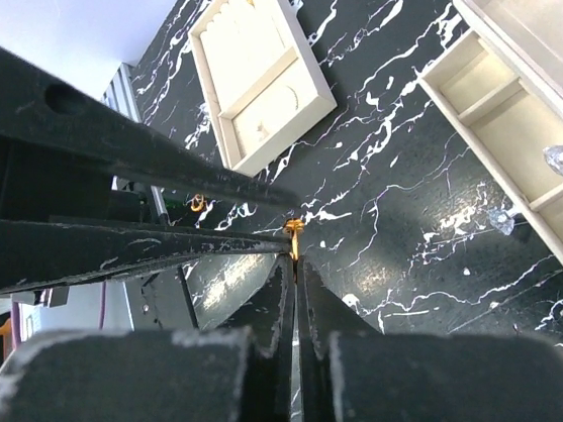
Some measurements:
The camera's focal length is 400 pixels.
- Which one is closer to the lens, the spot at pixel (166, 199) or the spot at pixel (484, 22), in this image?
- the spot at pixel (484, 22)
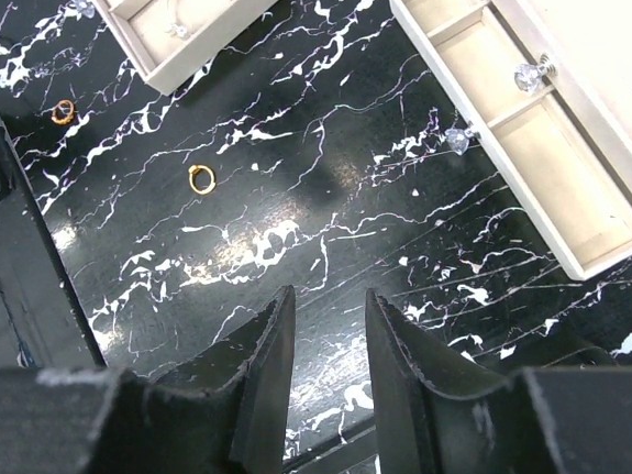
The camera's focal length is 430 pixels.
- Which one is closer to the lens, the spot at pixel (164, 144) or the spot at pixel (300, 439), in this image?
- the spot at pixel (300, 439)
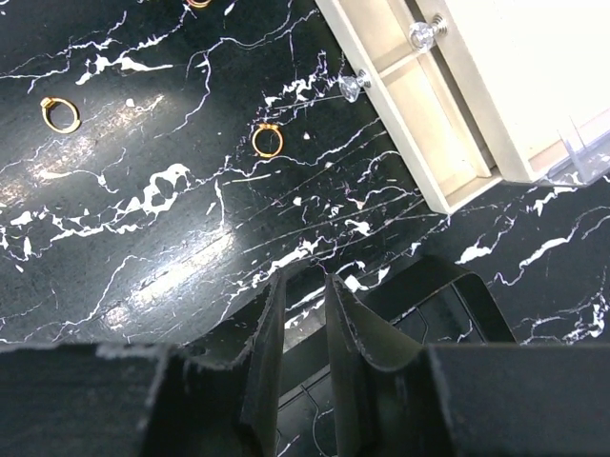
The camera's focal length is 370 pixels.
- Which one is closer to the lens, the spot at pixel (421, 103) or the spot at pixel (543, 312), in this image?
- the spot at pixel (421, 103)
